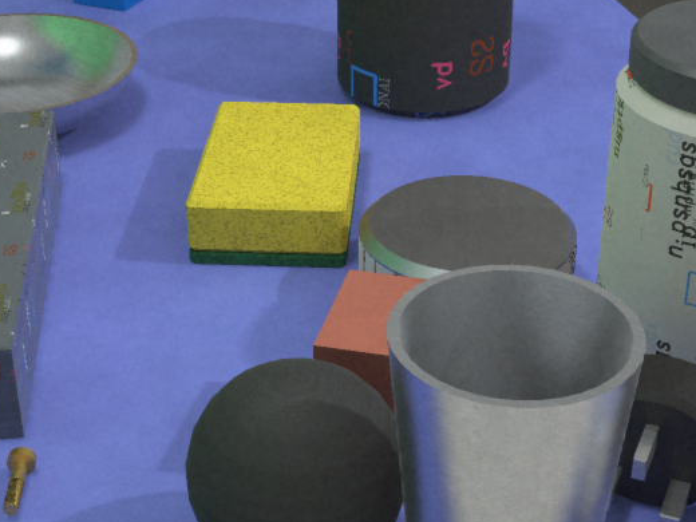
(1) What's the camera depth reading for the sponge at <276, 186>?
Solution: Roughly 23.6 in.
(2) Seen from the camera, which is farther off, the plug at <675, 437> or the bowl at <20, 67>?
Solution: Looks like the bowl.
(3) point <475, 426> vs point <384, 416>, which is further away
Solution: Point <384, 416> is the farther one.
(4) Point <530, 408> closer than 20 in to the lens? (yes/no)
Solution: yes
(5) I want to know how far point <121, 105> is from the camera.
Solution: Depth: 29.1 in.
